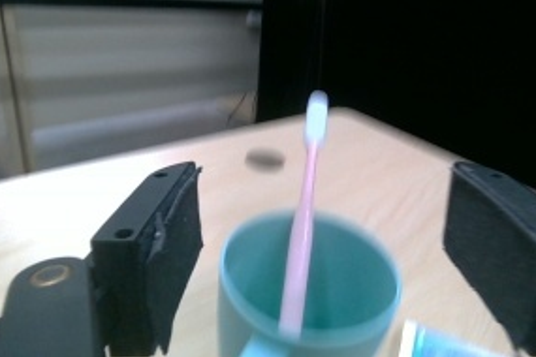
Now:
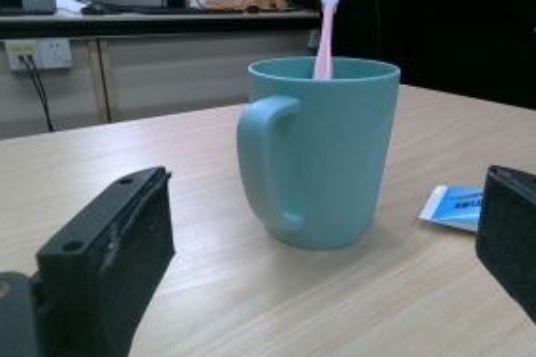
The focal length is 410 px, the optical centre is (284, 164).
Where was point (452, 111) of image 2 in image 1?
[402, 172]
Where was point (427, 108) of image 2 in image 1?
[378, 163]
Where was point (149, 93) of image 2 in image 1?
[63, 62]
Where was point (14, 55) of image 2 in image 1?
out of view
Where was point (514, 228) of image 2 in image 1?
on the gripper
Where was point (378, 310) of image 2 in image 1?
out of view
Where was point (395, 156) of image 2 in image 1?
hidden
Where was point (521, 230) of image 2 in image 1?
on the gripper
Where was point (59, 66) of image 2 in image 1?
out of view
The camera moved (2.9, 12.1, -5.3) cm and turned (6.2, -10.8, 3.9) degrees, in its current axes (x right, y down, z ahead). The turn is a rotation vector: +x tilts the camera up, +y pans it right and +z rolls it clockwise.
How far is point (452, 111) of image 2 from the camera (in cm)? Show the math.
Match in image 1: (402, 172)
Lens distortion: small
With the camera's turn undone = (402, 172) rotated by (-6.2, 10.8, -3.9) degrees = (495, 208)
Parallax in y = 208 - 111 = 97 px
Pixels from centre = 208 - 164 = 44 px
Depth = (focal length · move down - pixels from centre · move ahead) / parallax = (410 · 12.1 - 44 · (-5.3)) / 97 = (4961 - (-233.2)) / 97 = 5194.2 / 97 = 53.5 cm
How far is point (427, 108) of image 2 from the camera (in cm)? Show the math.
Match in image 1: (378, 163)
Lens distortion: small
With the camera's turn undone = (378, 163) rotated by (-6.2, 10.8, -3.9) degrees = (466, 199)
Parallax in y = 199 - 108 = 91 px
Pixels from centre = 199 - 164 = 35 px
Depth = (focal length · move down - pixels from centre · move ahead) / parallax = (410 · 12.1 - 35 · (-5.3)) / 91 = (4961 - (-185.5)) / 91 = 5146.5 / 91 = 56.6 cm
